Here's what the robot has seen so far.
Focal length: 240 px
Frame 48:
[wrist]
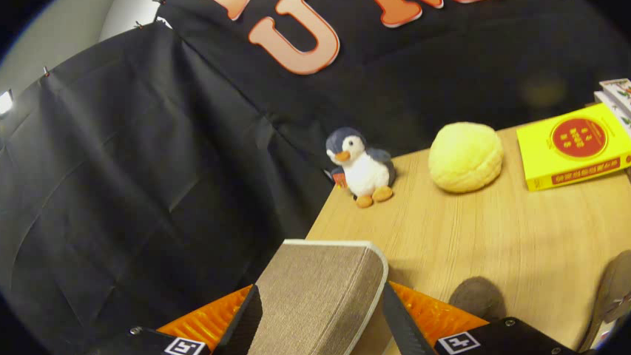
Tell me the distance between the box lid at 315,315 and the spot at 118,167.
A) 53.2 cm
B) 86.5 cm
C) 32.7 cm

B)

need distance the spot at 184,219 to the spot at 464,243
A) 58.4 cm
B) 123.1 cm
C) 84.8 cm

C)

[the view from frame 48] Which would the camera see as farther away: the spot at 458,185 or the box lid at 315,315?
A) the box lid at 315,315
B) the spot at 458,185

B)

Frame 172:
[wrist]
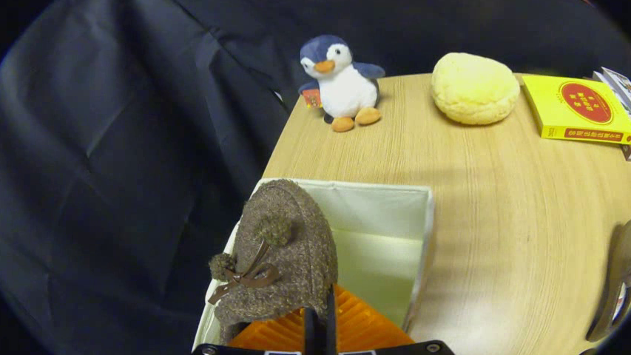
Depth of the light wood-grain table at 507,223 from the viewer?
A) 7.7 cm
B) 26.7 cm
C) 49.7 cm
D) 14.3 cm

B)

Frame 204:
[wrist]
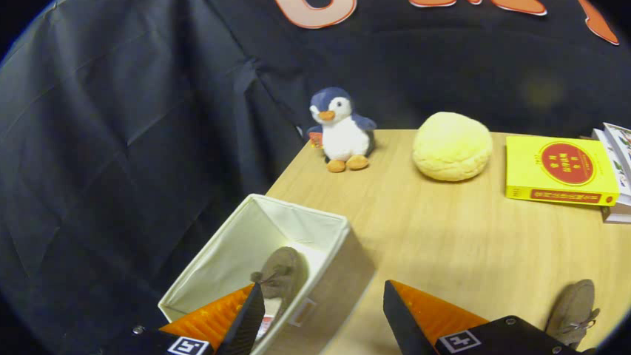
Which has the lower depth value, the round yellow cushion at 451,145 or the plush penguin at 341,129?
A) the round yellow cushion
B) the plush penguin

A)

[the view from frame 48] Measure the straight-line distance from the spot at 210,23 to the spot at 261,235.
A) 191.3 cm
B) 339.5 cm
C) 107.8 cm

C)

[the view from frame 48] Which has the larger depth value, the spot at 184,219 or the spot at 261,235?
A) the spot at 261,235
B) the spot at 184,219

A)

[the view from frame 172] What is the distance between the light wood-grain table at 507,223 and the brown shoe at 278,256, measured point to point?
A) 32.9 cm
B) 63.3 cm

A)

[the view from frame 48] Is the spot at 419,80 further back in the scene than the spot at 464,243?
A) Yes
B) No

A)

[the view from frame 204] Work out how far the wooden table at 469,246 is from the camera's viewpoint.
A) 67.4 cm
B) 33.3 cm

B)

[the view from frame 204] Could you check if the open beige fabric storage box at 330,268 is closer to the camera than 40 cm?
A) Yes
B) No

A)

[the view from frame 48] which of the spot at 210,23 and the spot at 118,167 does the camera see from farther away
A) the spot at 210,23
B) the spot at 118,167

A)

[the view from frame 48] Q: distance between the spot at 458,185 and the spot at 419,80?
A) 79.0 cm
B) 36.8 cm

B)

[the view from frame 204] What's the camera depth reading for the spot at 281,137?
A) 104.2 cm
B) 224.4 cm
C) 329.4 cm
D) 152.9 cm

A)

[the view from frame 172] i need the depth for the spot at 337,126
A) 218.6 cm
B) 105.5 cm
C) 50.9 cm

C)

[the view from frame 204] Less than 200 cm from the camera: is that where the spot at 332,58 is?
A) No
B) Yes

B)

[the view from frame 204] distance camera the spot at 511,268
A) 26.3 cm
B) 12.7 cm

A)

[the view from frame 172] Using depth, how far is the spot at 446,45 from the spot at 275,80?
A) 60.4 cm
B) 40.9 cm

A)

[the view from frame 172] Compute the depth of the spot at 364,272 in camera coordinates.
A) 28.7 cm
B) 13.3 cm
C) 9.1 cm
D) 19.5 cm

A)

